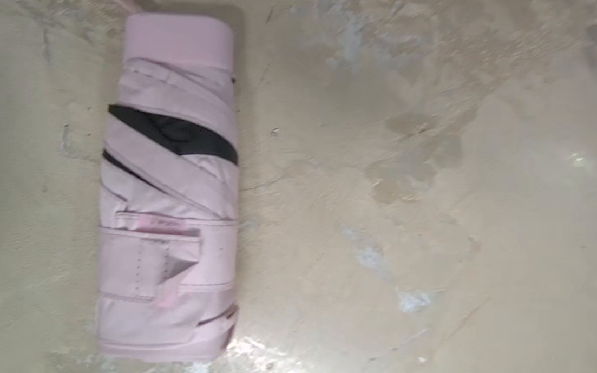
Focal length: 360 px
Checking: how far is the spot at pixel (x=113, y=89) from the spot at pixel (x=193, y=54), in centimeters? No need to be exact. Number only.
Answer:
6
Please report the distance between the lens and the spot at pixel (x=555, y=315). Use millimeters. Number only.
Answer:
213
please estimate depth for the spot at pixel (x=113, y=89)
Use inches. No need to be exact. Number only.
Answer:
8
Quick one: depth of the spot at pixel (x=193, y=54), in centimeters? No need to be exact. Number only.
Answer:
17
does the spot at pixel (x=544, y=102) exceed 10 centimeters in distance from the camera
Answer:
yes
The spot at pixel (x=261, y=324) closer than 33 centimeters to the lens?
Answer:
yes
